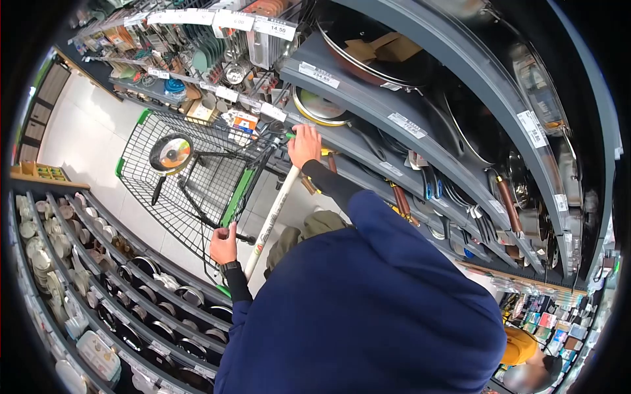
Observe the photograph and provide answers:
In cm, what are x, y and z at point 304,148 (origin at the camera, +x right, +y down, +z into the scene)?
(-4.3, -15.2, 53.4)

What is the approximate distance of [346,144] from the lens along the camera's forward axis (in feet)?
2.322

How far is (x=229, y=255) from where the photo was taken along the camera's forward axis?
532mm

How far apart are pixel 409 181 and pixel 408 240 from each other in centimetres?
56.2

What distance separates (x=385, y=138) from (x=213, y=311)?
156.9 centimetres

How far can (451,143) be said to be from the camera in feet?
1.224

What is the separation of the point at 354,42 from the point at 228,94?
0.502 metres

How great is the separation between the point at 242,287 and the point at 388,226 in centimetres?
42.9

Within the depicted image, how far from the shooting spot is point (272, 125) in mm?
1150

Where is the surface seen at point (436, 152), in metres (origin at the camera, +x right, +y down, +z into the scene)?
(0.315, -0.142, 0.474)

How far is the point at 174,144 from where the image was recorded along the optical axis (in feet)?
3.000

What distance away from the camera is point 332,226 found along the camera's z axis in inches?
27.27

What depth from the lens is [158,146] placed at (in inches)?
34.86

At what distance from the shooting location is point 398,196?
0.915 meters

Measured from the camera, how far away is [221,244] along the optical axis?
529 millimetres

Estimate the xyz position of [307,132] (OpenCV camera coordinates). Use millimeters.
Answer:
(-35, -206, 546)

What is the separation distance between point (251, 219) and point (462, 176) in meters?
1.401
